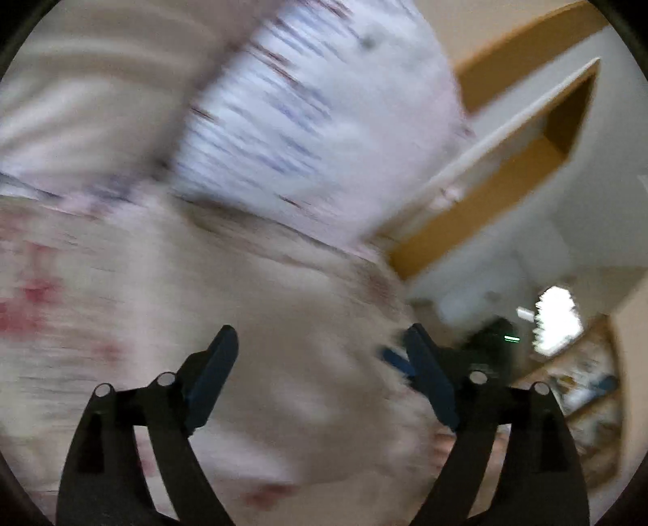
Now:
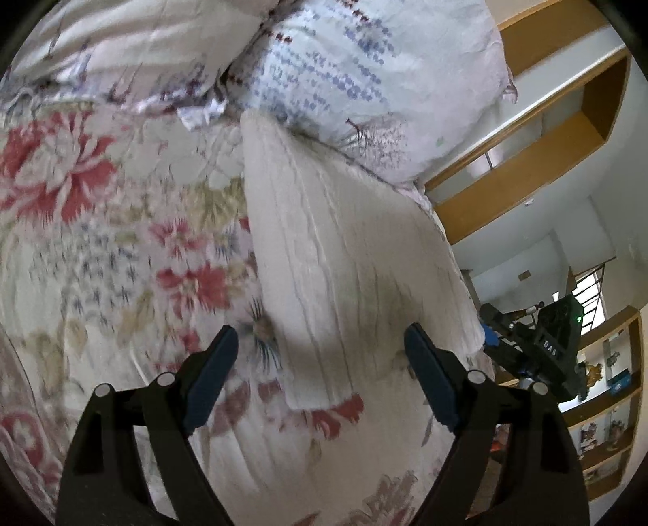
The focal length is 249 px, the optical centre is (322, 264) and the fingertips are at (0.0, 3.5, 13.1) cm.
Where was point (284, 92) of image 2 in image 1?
[216, 178]
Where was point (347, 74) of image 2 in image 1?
[280, 152]
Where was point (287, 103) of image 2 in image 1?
[219, 188]
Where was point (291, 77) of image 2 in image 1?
[221, 162]
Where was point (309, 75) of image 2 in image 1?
[239, 158]
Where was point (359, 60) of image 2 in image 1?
[293, 136]
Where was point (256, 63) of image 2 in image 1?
[188, 150]
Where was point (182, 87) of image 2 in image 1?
[103, 180]
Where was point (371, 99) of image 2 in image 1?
[306, 173]
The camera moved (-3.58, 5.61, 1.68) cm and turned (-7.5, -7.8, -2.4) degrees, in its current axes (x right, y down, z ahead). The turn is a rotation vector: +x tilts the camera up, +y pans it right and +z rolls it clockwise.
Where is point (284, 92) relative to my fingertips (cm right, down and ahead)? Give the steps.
Same point in image 1: (216, 178)
Lens distortion: too large to triangulate
Depth: about 21.6 cm
Right of the camera: about -4.0 cm
Down from the camera: about -18.2 cm
From the fingertips = (right, down, depth) - fingertips = (-4.0, -18.2, 21.6) - (0.0, 3.5, 13.1) = (-4.0, -21.7, 8.5) cm
Between the fingers? no
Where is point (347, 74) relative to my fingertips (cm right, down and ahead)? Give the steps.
Same point in image 1: (280, 152)
Lens distortion: too large to triangulate
Depth: about 21.6 cm
Right of the camera: about 2.7 cm
Down from the camera: about -21.1 cm
From the fingertips = (right, down, depth) - fingertips = (2.7, -21.1, 21.6) - (0.0, 3.5, 13.1) = (2.7, -24.6, 8.5) cm
Between the fingers? no
